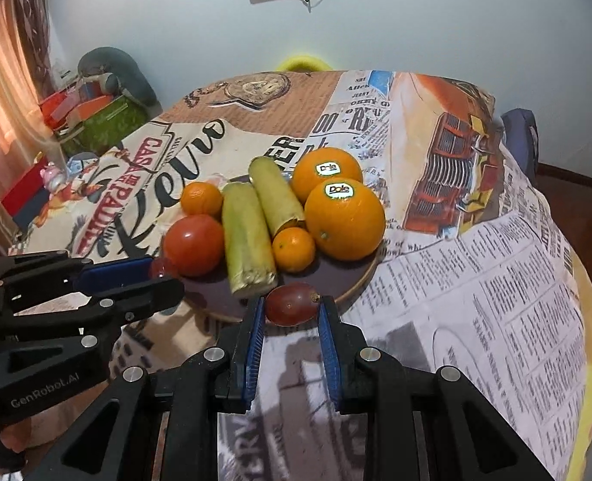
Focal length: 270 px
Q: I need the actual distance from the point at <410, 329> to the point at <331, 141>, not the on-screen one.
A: 26 cm.
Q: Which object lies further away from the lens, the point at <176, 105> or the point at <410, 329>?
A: The point at <176, 105>.
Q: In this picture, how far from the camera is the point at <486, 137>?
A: 31 cm.
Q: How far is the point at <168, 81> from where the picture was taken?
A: 118 cm.
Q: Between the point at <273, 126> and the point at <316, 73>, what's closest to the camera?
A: The point at <273, 126>.
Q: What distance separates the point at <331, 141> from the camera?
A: 34 cm.
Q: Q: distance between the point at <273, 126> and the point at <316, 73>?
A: 21 cm.
